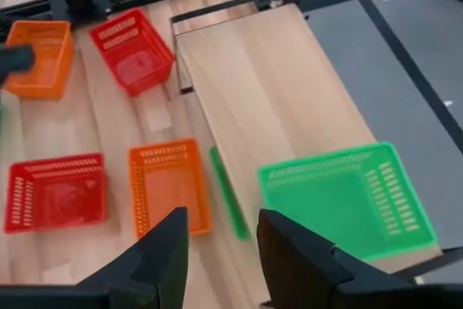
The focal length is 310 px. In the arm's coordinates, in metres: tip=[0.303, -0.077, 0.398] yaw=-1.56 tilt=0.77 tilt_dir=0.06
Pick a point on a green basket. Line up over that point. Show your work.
Green basket: pixel (344, 201)
Where the gripper would land: (215, 282)
Gap right in the picture ~ 0.160 m
Gap up in the picture ~ 0.086 m
Picture right, in the arm's axes = (cos(yaw), sin(yaw)) = (cos(-1.56), sin(-1.56)) = (0.011, -1.000)
Picture up, in the arm's axes = (-sin(yaw), cos(yaw)) = (1.000, 0.011)
Move = gap right * picture right + gap up * picture up = 0.160 * (0.011, -1.000) + 0.086 * (1.000, 0.011) = (0.088, -0.159) m
Target = tip + move = (0.303, -0.077) + (0.088, -0.159) = (0.391, -0.236) m
Distance to move = sqrt(0.088**2 + (-0.159)**2) = 0.182 m
Lined up to begin with (within 0.02 m)? 0.182 >= 0.02, so no
